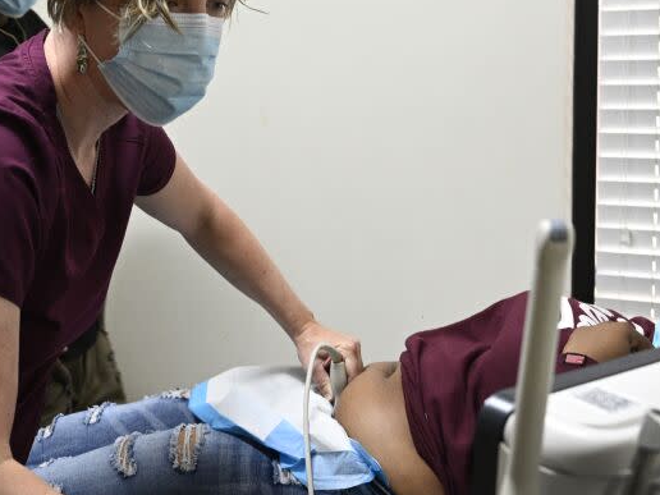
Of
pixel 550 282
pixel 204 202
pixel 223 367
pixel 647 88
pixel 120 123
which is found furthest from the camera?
pixel 223 367

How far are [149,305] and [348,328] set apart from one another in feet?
1.92

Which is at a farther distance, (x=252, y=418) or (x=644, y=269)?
(x=644, y=269)

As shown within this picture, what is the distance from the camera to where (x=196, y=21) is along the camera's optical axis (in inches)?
52.1

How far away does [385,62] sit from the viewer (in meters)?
2.43

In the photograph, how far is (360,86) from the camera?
2.47m

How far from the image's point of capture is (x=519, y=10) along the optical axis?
7.39ft

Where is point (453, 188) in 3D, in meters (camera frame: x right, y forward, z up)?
(0.27, 2.38, 0.13)

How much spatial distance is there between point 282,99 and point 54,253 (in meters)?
1.37

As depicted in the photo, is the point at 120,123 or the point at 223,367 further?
the point at 223,367

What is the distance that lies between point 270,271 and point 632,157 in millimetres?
821

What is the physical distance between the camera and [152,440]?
5.30ft

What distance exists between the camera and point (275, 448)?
5.13 ft

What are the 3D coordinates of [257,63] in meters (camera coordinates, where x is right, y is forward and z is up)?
(-0.17, 2.62, 0.44)

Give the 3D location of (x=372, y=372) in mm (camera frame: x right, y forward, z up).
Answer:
(68, 1732, -199)

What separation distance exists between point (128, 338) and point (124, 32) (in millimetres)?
1743

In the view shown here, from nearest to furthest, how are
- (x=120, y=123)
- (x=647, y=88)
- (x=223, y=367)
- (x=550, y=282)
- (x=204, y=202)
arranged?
(x=550, y=282) < (x=120, y=123) < (x=204, y=202) < (x=647, y=88) < (x=223, y=367)

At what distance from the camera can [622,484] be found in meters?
0.75

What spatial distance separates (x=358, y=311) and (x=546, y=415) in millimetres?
1802

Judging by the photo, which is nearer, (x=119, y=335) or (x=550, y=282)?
(x=550, y=282)

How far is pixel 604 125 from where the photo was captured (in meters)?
2.23

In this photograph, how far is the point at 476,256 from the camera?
2.37 metres

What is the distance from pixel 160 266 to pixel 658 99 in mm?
1310
